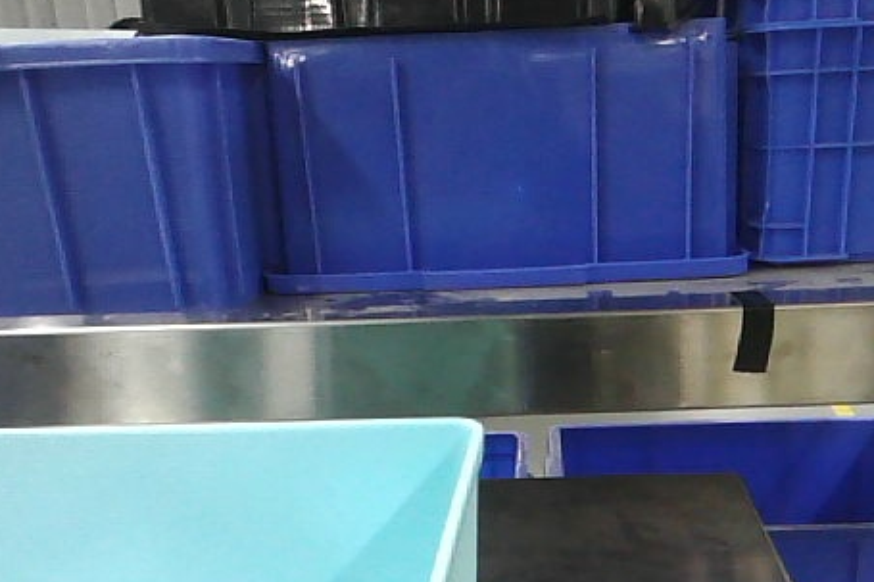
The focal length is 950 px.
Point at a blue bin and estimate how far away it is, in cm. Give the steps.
Location: (558, 154)
Opposite edges: (279, 170), (734, 146)
Apparent size = √((734 - 279)² + (170 - 146)²) = 456 px
True size ≈ 32.1 cm
Depth = focal length · true size / apparent size = 950 · 32.1 / 456 = 66.9 cm
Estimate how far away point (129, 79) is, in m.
0.561
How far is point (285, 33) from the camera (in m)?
0.669
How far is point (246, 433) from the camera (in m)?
0.363
